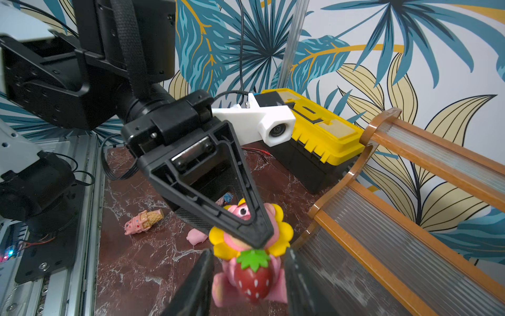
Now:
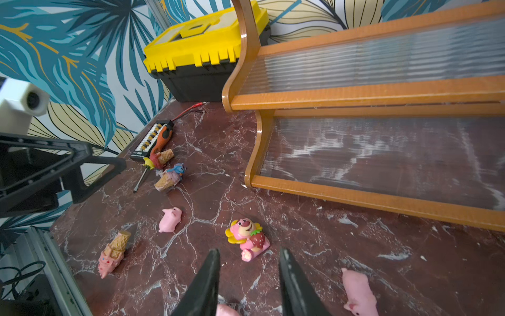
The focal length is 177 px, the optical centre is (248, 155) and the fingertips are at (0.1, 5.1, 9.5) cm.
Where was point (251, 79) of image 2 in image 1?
[332, 199]
